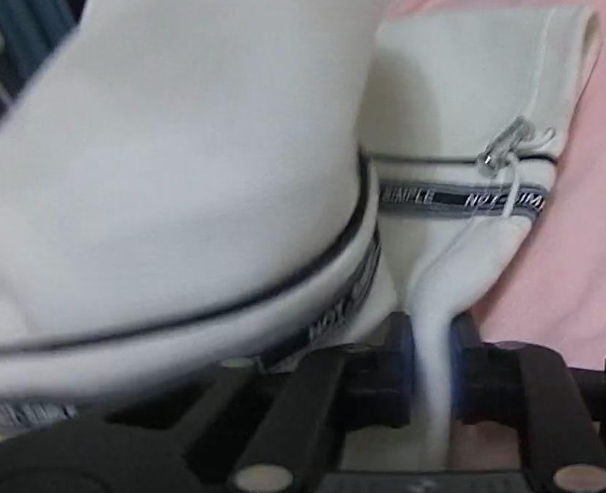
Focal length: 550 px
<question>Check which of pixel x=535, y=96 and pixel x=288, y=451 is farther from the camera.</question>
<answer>Pixel x=535, y=96.</answer>
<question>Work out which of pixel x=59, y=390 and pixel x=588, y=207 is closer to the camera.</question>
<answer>Pixel x=59, y=390.</answer>
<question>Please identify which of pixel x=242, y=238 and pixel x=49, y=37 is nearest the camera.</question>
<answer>Pixel x=242, y=238.</answer>
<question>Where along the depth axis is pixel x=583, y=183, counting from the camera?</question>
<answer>0.155 m.</answer>
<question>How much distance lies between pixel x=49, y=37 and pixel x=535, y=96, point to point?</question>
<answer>1.696 m.</answer>
